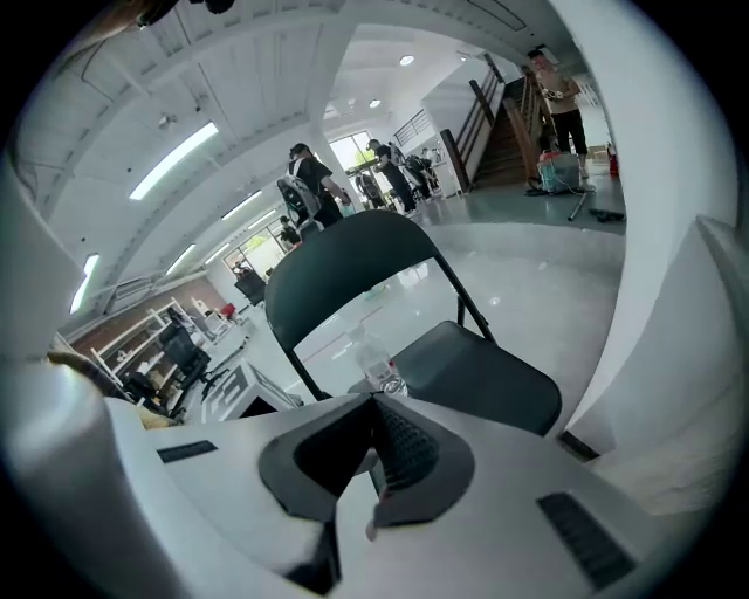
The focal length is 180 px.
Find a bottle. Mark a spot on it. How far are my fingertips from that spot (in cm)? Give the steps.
Where the fingertips would meet: pixel (363, 387), depth ≈ 10.7 cm
Bottle: pixel (372, 358), depth ≈ 30.6 cm
Forward = object depth − fingertip depth = 30.6 − 10.7 = 19.9 cm
Right of the fingertips ≈ 0.3 cm
Down from the fingertips ≈ 4.3 cm
Straight-line distance = √(forward² + right² + down²) = √(19.9² + 0.3² + 4.3²) = 20.4 cm
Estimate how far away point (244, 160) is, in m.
2.195
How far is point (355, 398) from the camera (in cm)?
9.7
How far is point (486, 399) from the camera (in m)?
0.289
